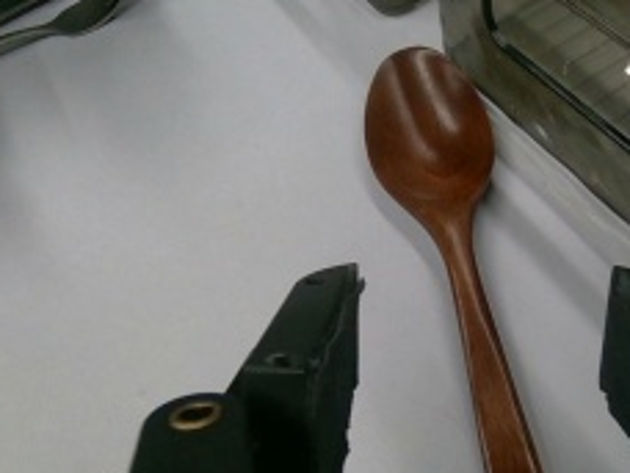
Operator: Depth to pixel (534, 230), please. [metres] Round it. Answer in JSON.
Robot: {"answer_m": 0.18}
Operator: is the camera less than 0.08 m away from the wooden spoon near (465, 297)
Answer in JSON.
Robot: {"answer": false}
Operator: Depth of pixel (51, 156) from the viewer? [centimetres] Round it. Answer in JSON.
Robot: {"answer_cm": 26}
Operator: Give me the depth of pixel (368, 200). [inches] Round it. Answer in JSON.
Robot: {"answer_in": 8}
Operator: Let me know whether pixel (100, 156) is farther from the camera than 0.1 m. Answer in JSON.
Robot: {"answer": true}
